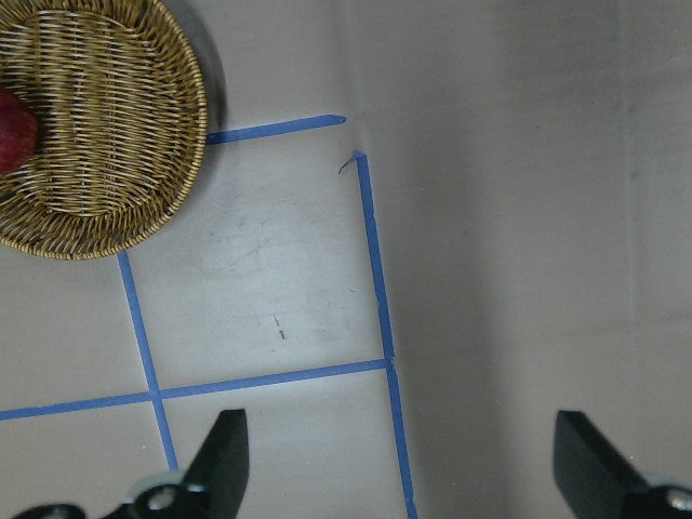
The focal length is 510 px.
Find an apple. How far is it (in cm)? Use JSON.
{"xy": [17, 119], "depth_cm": 40.6}
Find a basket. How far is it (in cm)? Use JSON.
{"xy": [106, 75], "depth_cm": 43.6}
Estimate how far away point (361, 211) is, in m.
0.467
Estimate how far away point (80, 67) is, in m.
0.434
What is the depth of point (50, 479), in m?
0.534
